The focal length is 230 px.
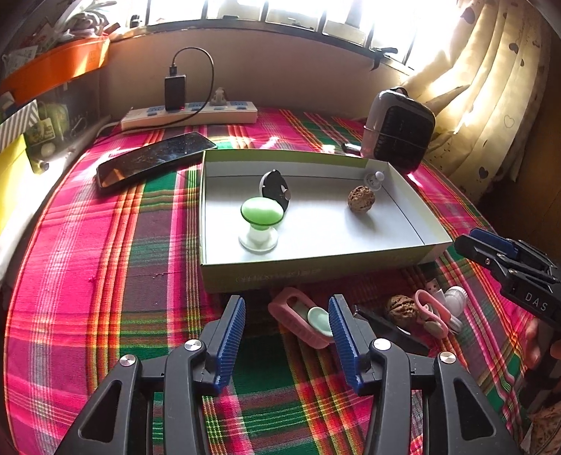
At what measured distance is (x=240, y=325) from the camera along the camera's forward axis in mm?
100

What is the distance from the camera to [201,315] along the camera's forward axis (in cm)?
14.0

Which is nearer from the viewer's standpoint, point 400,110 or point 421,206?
point 421,206

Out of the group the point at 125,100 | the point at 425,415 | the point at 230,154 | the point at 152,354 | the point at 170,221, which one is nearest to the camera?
the point at 425,415

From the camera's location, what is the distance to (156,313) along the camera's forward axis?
13.3cm

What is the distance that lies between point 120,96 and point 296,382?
645 mm

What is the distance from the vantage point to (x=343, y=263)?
0.16 meters

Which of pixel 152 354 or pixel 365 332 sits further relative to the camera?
pixel 152 354

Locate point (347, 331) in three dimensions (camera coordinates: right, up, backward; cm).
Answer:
(2.7, -4.2, -8.3)

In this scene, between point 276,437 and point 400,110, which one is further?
point 400,110

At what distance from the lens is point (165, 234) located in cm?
18.2

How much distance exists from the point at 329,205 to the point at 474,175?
857 mm

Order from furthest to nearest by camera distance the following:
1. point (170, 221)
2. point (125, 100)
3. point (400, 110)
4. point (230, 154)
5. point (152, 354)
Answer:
point (125, 100), point (400, 110), point (230, 154), point (170, 221), point (152, 354)

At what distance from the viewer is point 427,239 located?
0.741 ft

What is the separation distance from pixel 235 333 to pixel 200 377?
3.0 centimetres

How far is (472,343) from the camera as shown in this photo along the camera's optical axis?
14.6cm

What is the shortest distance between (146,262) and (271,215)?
107 mm

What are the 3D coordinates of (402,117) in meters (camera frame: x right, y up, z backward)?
(0.180, 0.170, -0.281)

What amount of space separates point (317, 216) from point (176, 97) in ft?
1.09

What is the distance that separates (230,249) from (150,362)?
4.69 inches

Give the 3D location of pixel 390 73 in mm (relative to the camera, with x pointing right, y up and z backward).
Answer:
(301, 440, -483)

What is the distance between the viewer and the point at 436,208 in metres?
0.30

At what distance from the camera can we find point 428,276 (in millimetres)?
199
